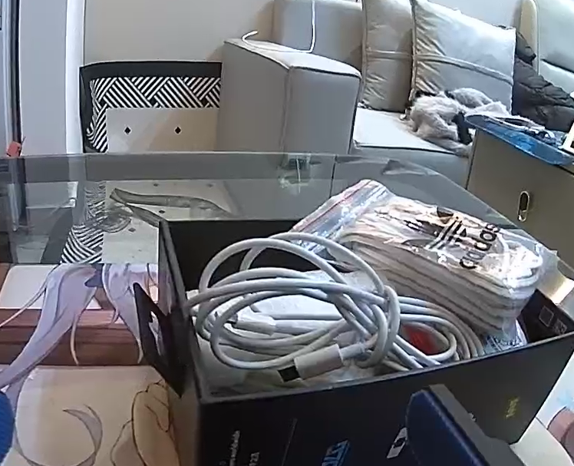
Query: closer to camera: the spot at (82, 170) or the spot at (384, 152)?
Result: the spot at (82, 170)
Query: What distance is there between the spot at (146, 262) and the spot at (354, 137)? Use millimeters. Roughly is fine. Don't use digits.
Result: nine hundred fifty millimetres
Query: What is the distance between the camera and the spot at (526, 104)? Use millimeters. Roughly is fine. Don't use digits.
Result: one thousand six hundred fifty-one millimetres
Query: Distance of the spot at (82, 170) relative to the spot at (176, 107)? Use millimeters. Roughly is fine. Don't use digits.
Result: one thousand two hundred ninety millimetres
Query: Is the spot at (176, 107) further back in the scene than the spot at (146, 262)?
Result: yes
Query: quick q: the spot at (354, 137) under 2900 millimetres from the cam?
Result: yes
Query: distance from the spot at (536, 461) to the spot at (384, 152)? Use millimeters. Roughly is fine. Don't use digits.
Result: one thousand thirty-one millimetres
